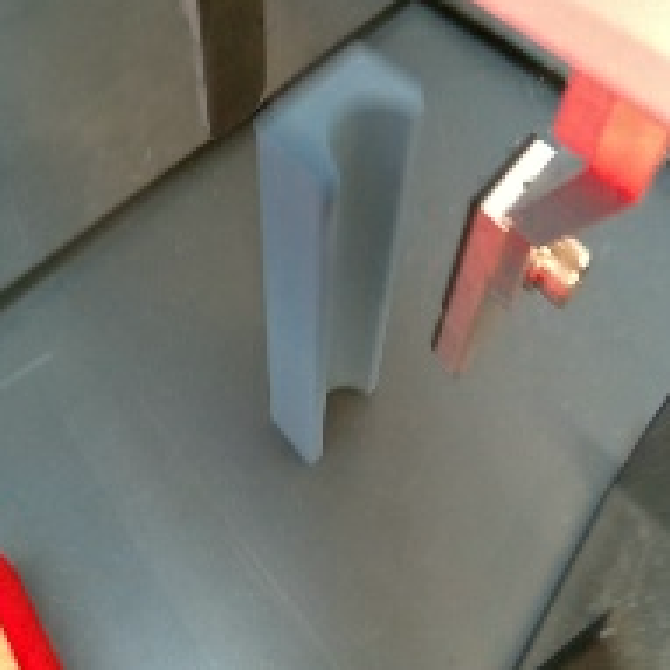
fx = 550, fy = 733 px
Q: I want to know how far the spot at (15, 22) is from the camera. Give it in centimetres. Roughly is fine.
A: I'd estimate 21cm.
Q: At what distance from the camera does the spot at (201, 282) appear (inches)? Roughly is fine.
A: Its depth is about 9in.
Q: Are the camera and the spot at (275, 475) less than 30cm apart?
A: yes
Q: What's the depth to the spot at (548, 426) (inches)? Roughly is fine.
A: It's about 8in away.
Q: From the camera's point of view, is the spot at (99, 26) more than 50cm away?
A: no
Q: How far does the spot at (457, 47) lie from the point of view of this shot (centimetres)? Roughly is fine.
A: I'd estimate 33cm.
